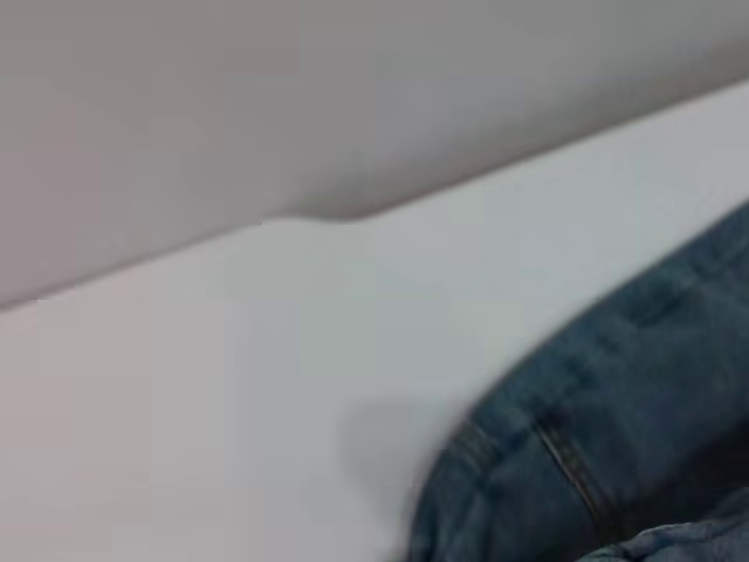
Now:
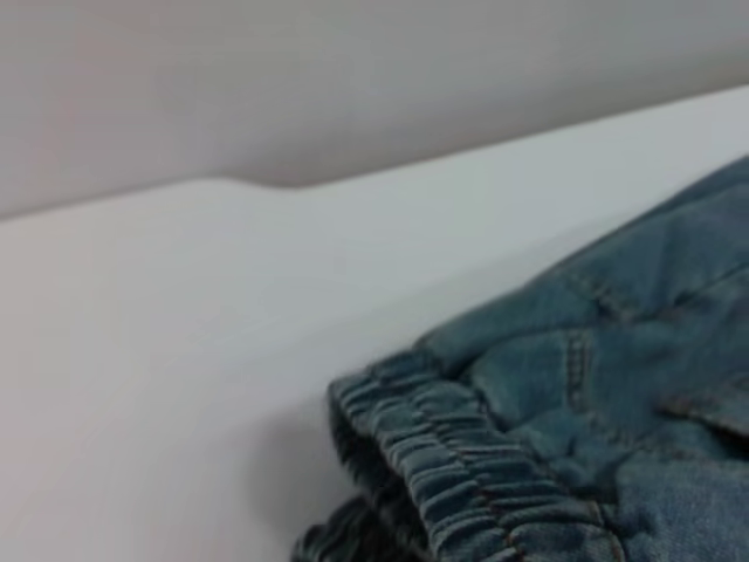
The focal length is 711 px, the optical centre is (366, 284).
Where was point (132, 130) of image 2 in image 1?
[208, 163]
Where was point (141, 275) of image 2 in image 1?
[228, 294]
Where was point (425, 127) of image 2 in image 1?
[479, 122]
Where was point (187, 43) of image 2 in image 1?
[251, 81]
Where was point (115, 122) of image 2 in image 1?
[192, 158]
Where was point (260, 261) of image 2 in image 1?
[334, 270]
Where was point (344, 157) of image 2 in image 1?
[403, 160]
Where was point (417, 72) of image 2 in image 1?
[467, 74]
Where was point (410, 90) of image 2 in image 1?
[461, 91]
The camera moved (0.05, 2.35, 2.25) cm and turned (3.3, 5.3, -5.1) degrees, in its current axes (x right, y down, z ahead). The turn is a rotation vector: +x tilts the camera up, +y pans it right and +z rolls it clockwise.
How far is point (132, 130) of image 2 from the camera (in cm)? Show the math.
In image 1: (208, 163)
Lens distortion: small
With the camera's turn undone = (208, 163) rotated by (-3.3, -5.3, 5.1) degrees = (149, 186)
Shift in y = 186 - 130 = 56 px
Pixels from centre = 186 - 284 = -98 px
Depth = (focal length * move down - pixels from centre * move ahead) / shift = (711 * 2.35 - (-98) * 2.25) / 56 = (1670.85 - (-220.5)) / 56 = 1891.35 / 56 = 33.8 cm
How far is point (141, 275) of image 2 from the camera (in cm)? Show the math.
In image 1: (228, 294)
Lens distortion: small
With the camera's turn undone = (228, 294) rotated by (-3.3, -5.3, 5.1) degrees = (156, 320)
Shift in y = 320 - 275 = 45 px
Pixels from centre = 320 - 284 = 36 px
Depth = (focal length * move down - pixels from centre * move ahead) / shift = (711 * 2.35 - 36 * 2.25) / 45 = (1670.85 - 81) / 45 = 1589.85 / 45 = 35.3 cm
